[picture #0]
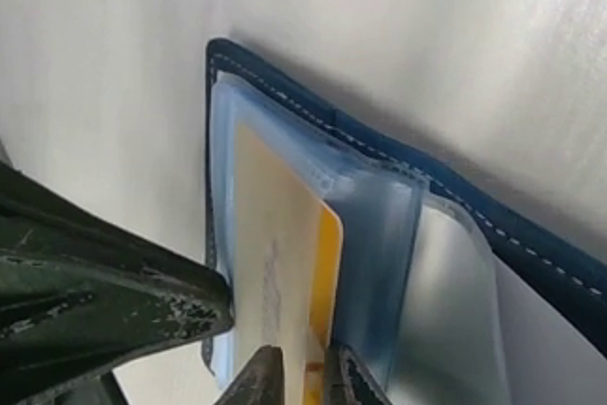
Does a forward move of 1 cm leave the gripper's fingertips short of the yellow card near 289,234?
Yes.
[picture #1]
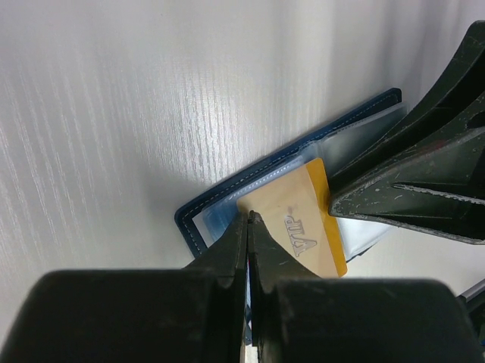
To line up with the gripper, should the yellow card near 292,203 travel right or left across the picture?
Left.
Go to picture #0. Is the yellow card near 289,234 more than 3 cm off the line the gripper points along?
No.
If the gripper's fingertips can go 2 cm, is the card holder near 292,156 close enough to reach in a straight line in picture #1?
No.
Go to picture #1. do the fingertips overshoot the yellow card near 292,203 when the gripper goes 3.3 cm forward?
Yes.
